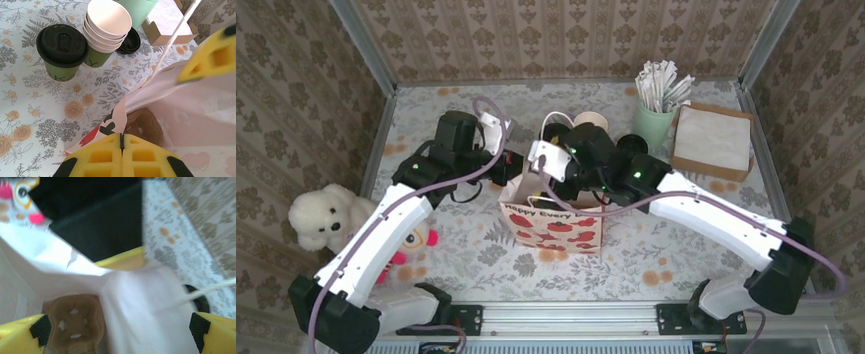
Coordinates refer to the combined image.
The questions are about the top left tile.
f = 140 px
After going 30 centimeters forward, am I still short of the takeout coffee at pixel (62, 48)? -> No.
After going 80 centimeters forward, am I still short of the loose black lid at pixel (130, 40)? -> No.
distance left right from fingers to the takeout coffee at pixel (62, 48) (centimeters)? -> 10.0 centimeters to the left.
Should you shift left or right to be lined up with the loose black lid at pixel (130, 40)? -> Right.
